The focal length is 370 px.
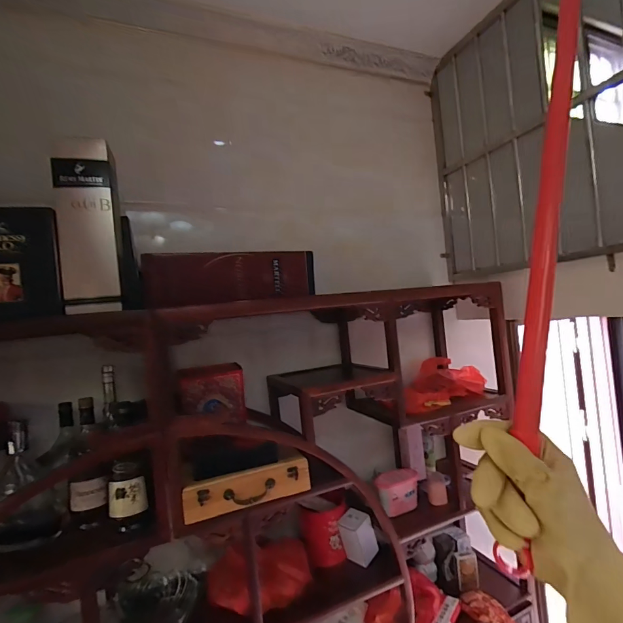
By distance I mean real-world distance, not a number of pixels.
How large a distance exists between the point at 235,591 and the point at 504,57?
6.085 feet

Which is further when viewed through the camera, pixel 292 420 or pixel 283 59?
pixel 283 59

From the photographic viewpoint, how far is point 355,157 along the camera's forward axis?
5.831ft

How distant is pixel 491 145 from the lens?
134.1 centimetres

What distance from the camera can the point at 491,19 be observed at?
1.303m

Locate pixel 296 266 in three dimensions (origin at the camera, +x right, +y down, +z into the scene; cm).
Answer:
(-4.6, -13.4, 110.3)

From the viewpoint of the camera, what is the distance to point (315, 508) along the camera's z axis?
1.119 metres

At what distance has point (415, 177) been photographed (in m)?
1.765

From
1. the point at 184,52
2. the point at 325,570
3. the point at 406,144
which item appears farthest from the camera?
the point at 406,144

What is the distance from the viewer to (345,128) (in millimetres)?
1721

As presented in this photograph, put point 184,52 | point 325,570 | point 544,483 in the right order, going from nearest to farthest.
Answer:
point 544,483 → point 325,570 → point 184,52

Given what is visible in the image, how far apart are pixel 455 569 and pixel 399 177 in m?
1.618

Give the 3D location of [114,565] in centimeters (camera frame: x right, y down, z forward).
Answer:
(-41.2, 52.9, 77.3)

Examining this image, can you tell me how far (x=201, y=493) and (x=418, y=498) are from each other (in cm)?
70.9

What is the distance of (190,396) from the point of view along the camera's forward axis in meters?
0.961

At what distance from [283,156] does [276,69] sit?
0.336 meters

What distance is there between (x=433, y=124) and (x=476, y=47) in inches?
12.12

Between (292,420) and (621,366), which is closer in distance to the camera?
(292,420)

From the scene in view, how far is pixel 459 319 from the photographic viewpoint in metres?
1.524

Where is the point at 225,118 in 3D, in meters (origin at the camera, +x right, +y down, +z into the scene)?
(-0.356, -0.801, 1.526)

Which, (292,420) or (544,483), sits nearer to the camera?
(544,483)

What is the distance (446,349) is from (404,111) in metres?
1.077

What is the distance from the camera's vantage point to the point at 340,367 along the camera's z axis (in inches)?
51.26
